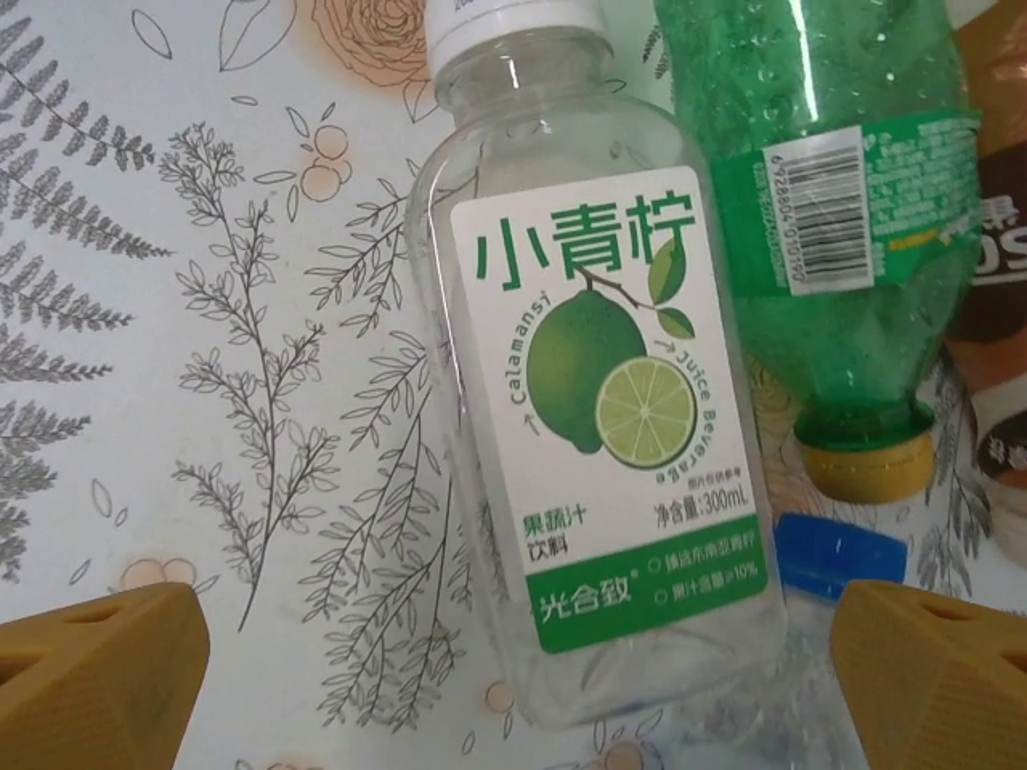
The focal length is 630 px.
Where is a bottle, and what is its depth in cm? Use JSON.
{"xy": [825, 108], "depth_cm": 11.8}
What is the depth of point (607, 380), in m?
0.13
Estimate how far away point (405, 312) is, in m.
0.16
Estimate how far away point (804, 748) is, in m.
0.19
